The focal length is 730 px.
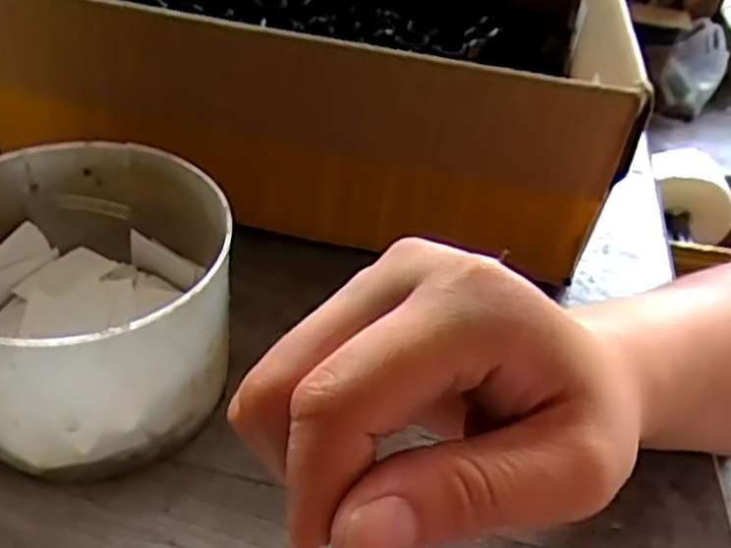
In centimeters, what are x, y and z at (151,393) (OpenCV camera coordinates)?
(-7.7, 4.3, 26.0)

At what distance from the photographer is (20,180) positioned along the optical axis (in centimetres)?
29.9

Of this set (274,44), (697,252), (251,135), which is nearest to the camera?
(274,44)

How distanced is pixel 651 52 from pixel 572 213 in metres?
1.550

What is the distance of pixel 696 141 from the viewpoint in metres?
1.815

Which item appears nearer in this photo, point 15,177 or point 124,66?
point 15,177

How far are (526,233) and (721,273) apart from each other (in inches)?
3.46

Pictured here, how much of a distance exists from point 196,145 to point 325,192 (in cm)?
7.1

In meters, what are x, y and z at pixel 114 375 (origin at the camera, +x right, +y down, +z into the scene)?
(-0.085, 0.034, 0.243)

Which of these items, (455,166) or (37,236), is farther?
(455,166)

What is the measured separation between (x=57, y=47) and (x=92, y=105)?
0.105ft

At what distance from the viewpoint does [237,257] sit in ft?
1.233

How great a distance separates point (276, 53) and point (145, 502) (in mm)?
201

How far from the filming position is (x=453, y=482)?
145 mm

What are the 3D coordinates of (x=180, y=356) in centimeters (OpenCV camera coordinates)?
(-6.6, 2.9, 25.6)

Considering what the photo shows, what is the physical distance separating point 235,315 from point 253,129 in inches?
3.68

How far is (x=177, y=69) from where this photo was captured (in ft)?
1.141

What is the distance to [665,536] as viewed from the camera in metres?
0.287

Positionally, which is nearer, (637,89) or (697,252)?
(637,89)

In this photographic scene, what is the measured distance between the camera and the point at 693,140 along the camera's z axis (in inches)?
71.30

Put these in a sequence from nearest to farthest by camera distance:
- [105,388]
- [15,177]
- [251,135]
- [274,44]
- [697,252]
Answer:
[105,388], [15,177], [274,44], [251,135], [697,252]

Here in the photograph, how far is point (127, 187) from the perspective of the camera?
0.317 metres

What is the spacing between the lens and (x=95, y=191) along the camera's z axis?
316mm
